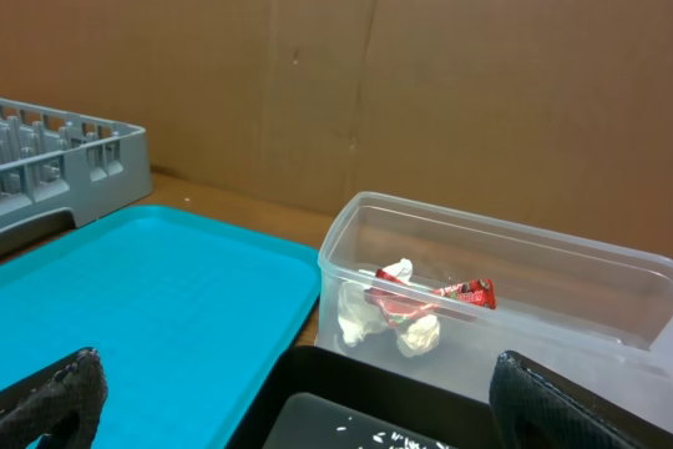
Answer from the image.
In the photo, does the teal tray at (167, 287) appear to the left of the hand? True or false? true
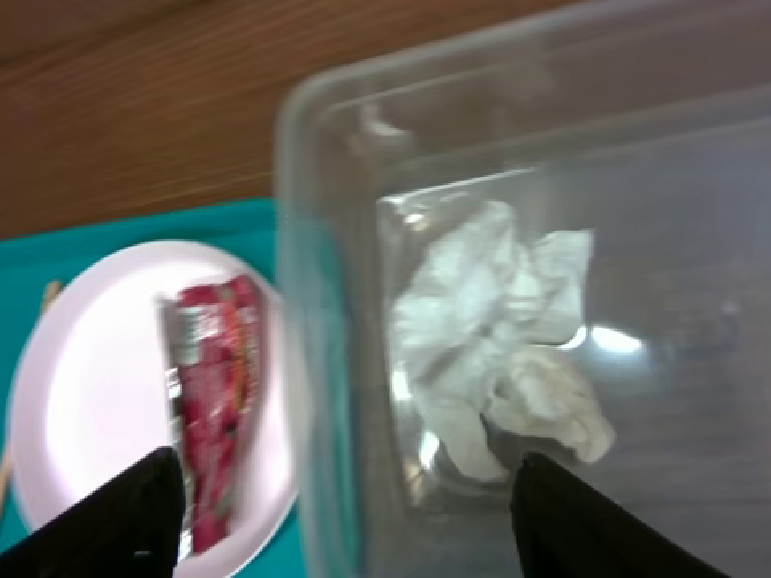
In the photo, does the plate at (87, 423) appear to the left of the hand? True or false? true
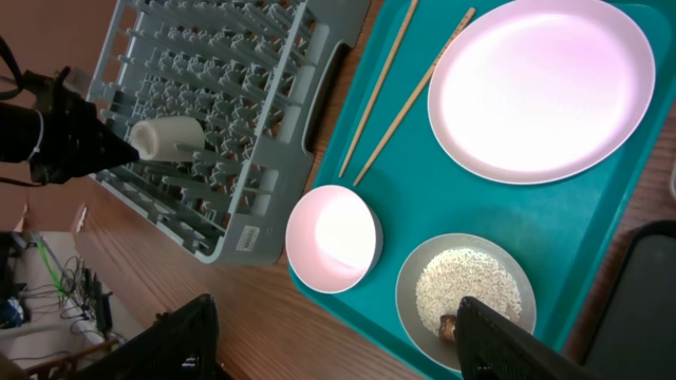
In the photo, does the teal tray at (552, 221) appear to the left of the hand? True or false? false
